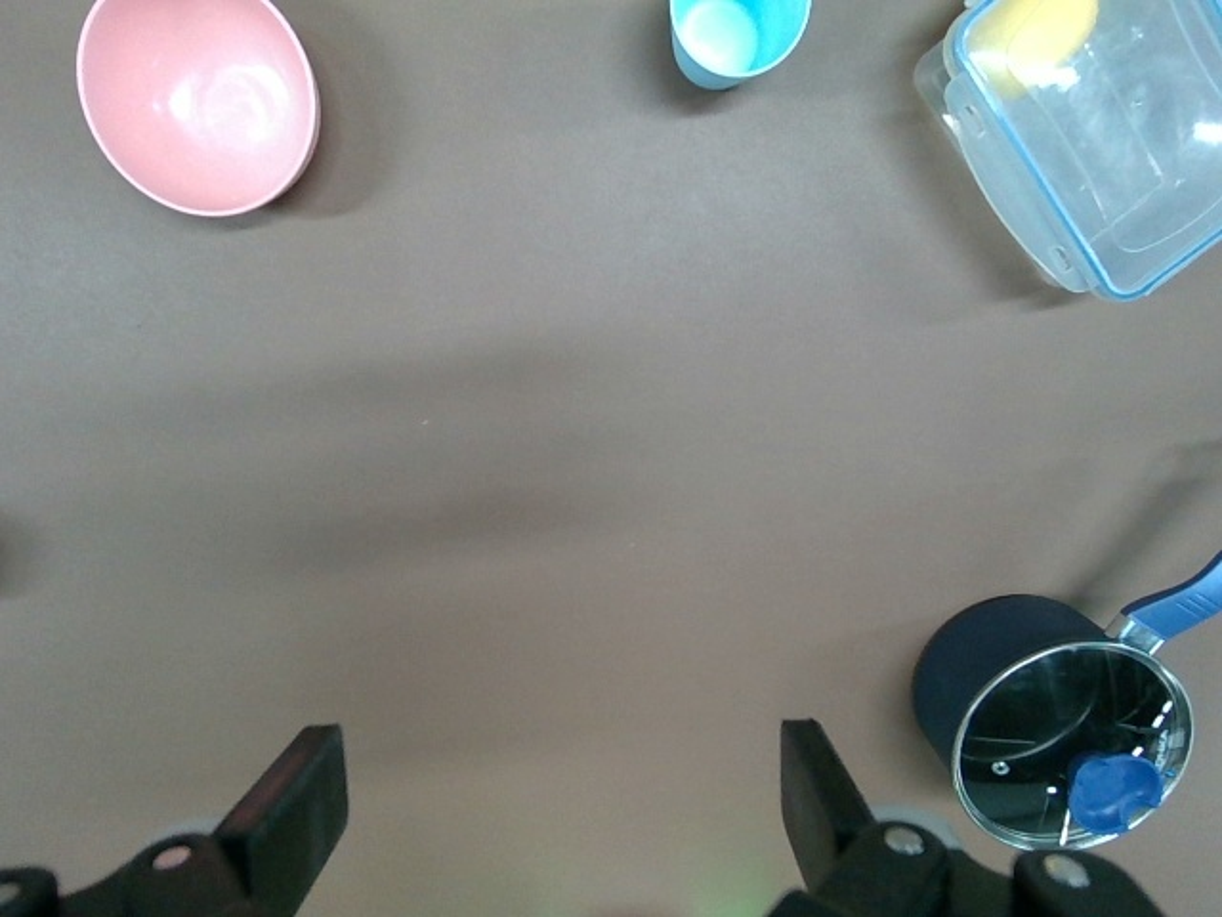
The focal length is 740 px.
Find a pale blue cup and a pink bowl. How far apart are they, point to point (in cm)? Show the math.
Pale blue cup: pixel (728, 39), depth ~ 46.3 cm
Pink bowl: pixel (197, 90), depth ~ 46.1 cm
Gap across the image ~ 33.6 cm
Depth gap = 46.3 - 46.1 = 0.2 cm
Total distance = sqrt(gap across the image**2 + depth gap**2) = sqrt(33.6**2 + 0.2**2) = 33.6 cm
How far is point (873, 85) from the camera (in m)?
0.48
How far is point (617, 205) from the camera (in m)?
0.49
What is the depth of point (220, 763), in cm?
60.8
